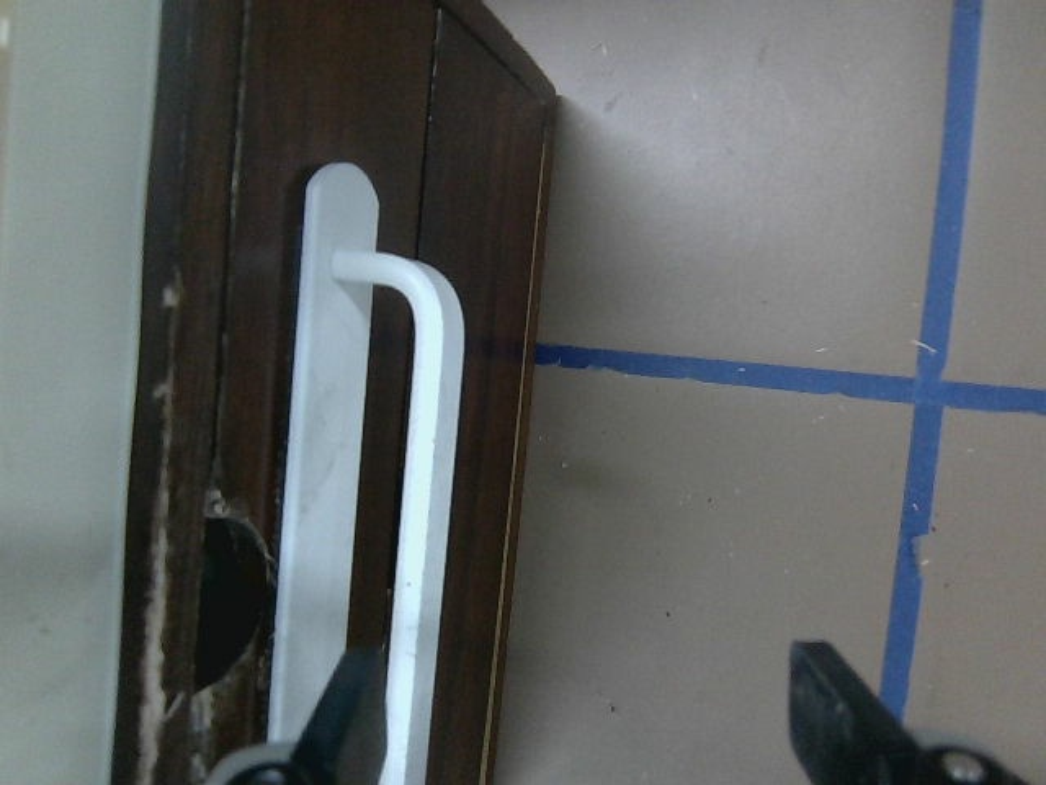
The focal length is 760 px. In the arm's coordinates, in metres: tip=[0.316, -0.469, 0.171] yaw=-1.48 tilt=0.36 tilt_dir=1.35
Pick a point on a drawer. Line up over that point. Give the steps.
Drawer: pixel (491, 327)
Spot straight below the gripper: (694, 534)
Error right in the image ~ -0.068 m
Error up in the image ~ 0.087 m
Image right, in the arm's axes = (cos(yaw), sin(yaw)) = (cos(-1.48), sin(-1.48)) = (0.091, -0.996)
Image up, in the arm's axes = (-sin(yaw), cos(yaw)) = (0.996, 0.091)
Move = error right * image right + error up * image up = -0.068 * (0.091, -0.996) + 0.087 * (0.996, 0.091) = (0.080, 0.076) m
Target = tip + move = (0.316, -0.469) + (0.080, 0.076) = (0.396, -0.393) m
Distance to move = sqrt(0.080**2 + 0.076**2) = 0.110 m
Already lined up (within 0.02 m)? 0.110 >= 0.02, so no
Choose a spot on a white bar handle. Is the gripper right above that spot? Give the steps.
White bar handle: pixel (419, 489)
Spot straight below the gripper: (694, 534)
Error right in the image ~ -0.043 m
Error up in the image ~ 0.036 m
Image right, in the arm's axes = (cos(yaw), sin(yaw)) = (cos(-1.48), sin(-1.48)) = (0.091, -0.996)
Image up, in the arm's axes = (-sin(yaw), cos(yaw)) = (0.996, 0.091)
Move = error right * image right + error up * image up = -0.043 * (0.091, -0.996) + 0.036 * (0.996, 0.091) = (0.032, 0.046) m
Target = tip + move = (0.316, -0.469) + (0.032, 0.046) = (0.348, -0.423) m
Distance to move = sqrt(0.032**2 + 0.046**2) = 0.056 m
Lined up (within 0.02 m)? 0.056 >= 0.02, so no
